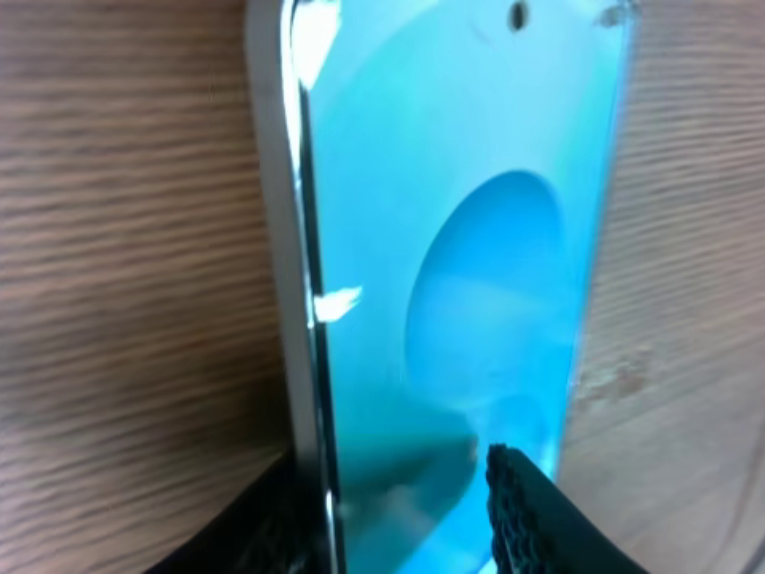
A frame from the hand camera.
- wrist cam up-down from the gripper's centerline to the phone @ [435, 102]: up by 64 mm
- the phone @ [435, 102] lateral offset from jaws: right by 4 mm
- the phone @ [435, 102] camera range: 69 mm
